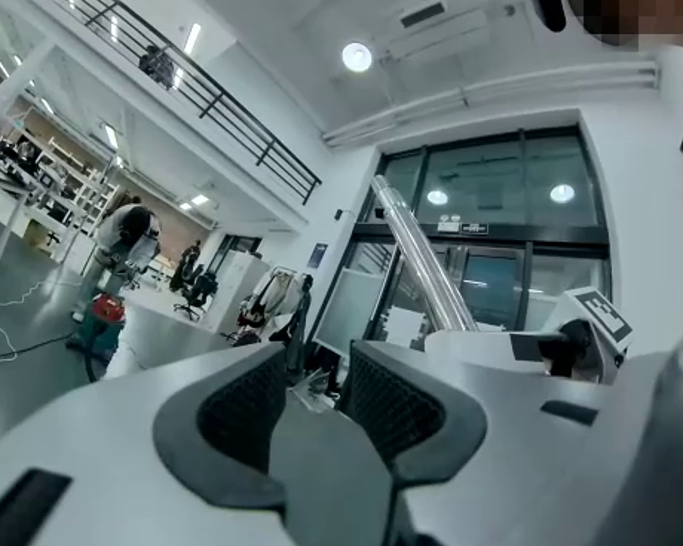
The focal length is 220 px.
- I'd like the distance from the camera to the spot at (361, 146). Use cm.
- Roughly 448.6 cm.
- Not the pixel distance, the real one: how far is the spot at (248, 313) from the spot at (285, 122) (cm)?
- Roughly 388.9 cm.
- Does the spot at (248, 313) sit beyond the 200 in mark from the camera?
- No.
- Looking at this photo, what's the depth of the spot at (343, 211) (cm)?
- Roughly 394.8 cm.
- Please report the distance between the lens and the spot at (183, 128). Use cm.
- Roughly 242.2 cm.
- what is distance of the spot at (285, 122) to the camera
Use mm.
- Roughly 3956 mm.
